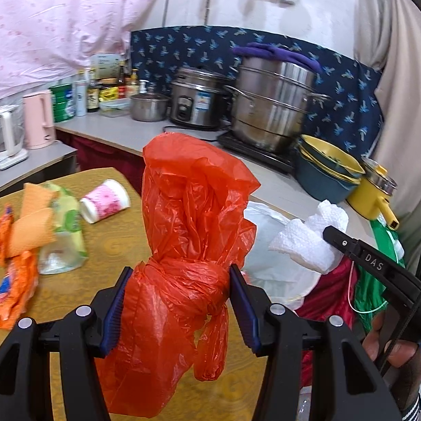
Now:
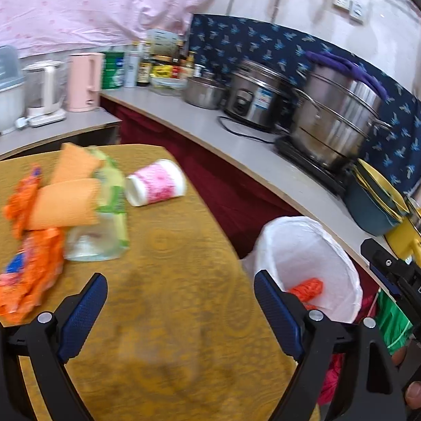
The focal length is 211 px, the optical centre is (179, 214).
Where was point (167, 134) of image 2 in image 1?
[118, 153]
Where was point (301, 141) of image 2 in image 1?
[242, 132]
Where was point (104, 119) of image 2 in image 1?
[62, 151]
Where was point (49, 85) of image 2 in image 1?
[7, 129]
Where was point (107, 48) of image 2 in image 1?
[55, 82]
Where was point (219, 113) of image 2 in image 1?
[165, 123]
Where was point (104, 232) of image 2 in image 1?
[64, 247]
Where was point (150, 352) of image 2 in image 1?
hidden
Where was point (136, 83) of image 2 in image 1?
[87, 111]
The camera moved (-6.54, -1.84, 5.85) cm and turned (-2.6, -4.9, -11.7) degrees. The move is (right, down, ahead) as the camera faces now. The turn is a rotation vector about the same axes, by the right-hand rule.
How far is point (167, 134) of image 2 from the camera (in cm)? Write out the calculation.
In image 1: (118, 153)
Lens distortion: too large to triangulate
Depth by eye ≈ 69.1 cm
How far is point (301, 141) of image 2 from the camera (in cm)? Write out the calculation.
In image 1: (242, 132)
Lens distortion: too large to triangulate
Depth by eye ≈ 55.8 cm
